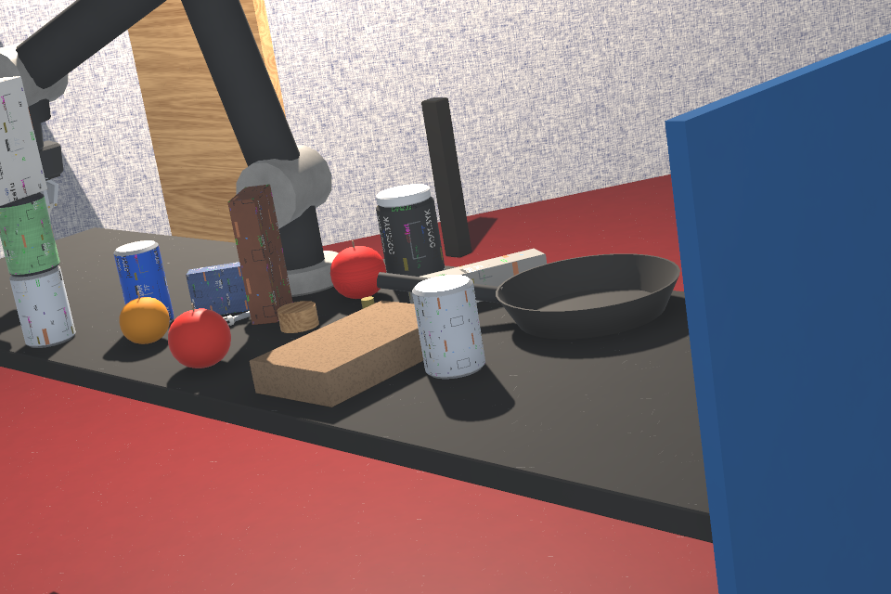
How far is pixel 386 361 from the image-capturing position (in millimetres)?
1815

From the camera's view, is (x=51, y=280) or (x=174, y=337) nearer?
(x=174, y=337)

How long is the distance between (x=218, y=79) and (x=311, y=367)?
620 mm

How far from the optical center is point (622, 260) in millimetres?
2021

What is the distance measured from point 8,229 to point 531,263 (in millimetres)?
750

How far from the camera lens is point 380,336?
1843 millimetres

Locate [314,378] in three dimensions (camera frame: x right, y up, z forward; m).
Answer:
(-0.155, -0.096, 1.758)

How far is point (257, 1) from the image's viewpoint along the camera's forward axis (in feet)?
11.911

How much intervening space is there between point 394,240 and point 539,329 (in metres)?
0.395

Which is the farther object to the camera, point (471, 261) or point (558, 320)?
point (471, 261)

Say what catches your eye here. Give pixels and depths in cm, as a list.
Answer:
- cylinder [298, 316]: 205.8 cm
- can [43, 308]: 217.0 cm

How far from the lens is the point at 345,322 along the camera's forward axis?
1923 millimetres

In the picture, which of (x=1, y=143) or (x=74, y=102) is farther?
(x=74, y=102)

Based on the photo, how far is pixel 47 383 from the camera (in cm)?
423.3

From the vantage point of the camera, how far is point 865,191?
1.423 metres

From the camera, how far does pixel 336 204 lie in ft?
17.294

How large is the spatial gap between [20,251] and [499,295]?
0.715 meters

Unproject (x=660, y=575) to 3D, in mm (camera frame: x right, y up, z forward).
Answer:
(375, -487, 2602)
